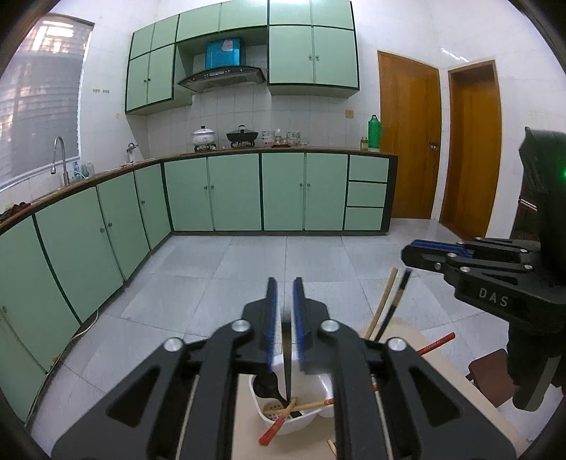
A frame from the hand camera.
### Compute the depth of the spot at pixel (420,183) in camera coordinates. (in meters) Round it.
Its depth is about 2.29 meters.

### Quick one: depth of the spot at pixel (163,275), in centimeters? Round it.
Somewhere near 139 centimeters.

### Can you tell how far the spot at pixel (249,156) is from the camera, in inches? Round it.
I'd estimate 67 inches.

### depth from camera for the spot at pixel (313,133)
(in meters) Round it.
Roughly 2.12 meters from the viewpoint.

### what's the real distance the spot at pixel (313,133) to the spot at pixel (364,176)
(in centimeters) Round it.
Around 77 centimeters.

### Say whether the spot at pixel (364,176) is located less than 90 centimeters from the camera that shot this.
No.

